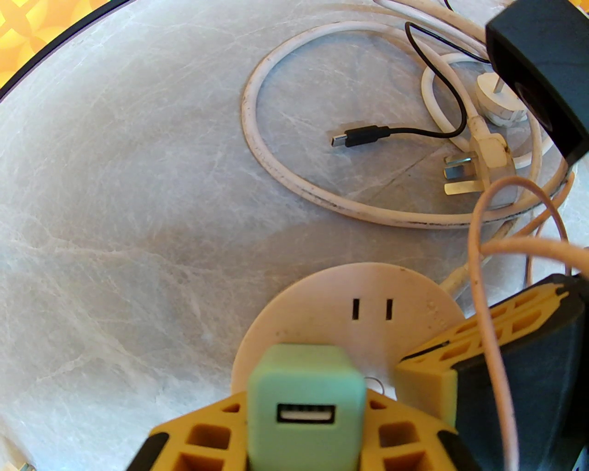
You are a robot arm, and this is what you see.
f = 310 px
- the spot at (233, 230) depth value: 0.139 metres.
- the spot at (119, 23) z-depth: 0.158 metres.
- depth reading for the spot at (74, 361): 0.128 metres.
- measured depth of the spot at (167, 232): 0.138 metres.
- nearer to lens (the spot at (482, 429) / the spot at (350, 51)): The spot at (482, 429).
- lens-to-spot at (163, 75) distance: 0.150 metres.
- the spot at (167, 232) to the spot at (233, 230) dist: 0.032 metres.
